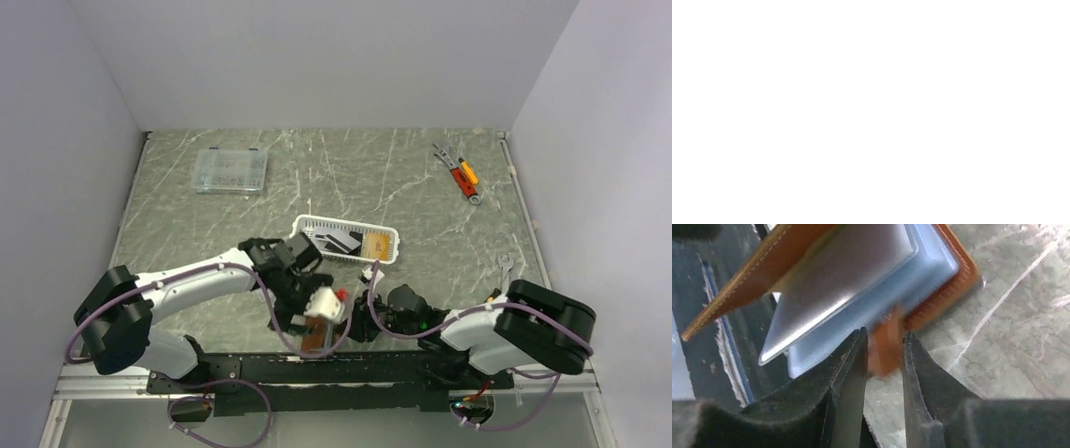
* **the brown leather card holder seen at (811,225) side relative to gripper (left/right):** left
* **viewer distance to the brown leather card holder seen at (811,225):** 0.15 meters
